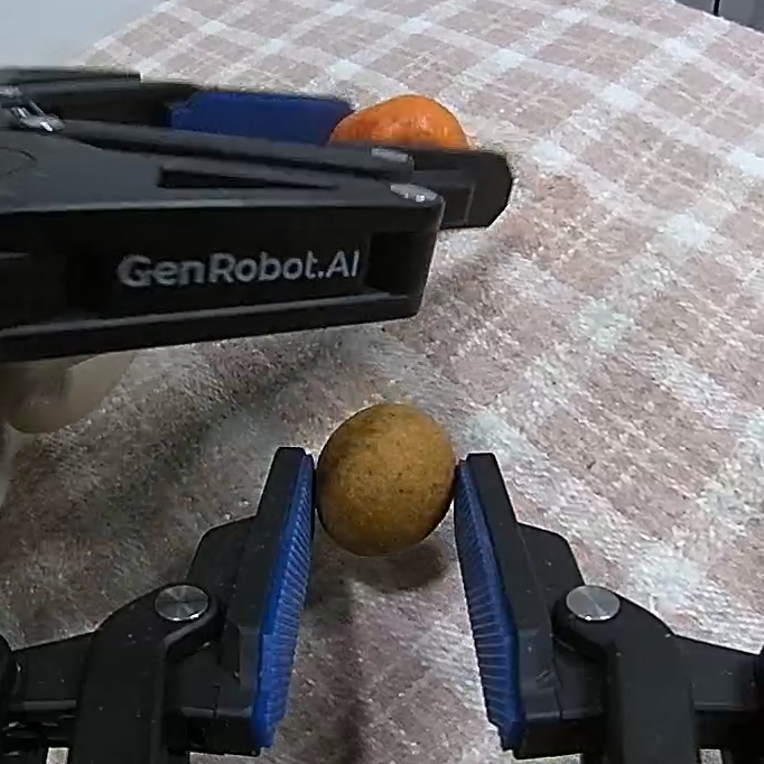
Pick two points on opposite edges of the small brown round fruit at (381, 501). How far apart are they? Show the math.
True size ≈ 2.7 cm
Edge pixels: (374, 554), (395, 404)
Size in the image = √((395 − 374)² + (554 − 404)²) = 151 px
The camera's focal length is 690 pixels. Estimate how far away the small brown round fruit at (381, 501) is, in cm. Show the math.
Distance from the camera = focal length × true size ÷ size in the image = 690 × 2.7 ÷ 151 = 12.3 cm
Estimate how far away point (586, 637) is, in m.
0.071
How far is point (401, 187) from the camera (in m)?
0.101
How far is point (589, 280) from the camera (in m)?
0.166
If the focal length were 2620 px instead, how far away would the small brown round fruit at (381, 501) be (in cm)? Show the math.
Distance from the camera = focal length × true size ÷ size in the image = 2620 × 2.7 ÷ 151 = 46.8 cm
